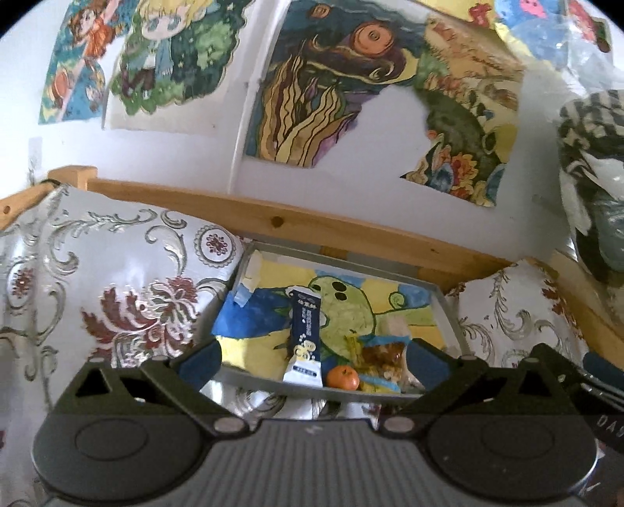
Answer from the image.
* **the spot at column 343, row 415 depth:** 303 mm
* **the spot at column 318, row 352 distance to camera:** 340 mm
* **distance from camera to the spot at column 105, row 223:** 297 mm
* **depth at the spot at column 480, row 83:** 430 mm
* **the spot at column 393, row 128 depth (from camera):** 476 mm
